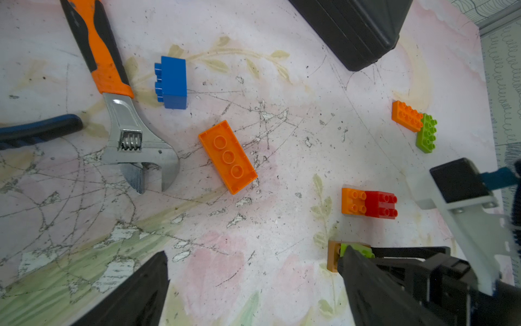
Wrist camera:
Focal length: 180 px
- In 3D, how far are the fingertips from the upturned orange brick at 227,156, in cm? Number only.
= 10.5
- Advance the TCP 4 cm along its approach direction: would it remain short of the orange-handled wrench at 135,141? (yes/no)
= yes
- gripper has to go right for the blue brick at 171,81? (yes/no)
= no
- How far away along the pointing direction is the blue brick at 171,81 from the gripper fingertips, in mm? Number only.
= 100
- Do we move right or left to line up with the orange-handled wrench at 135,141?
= left
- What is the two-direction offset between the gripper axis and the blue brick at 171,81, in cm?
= left 7.0 / up 7.3
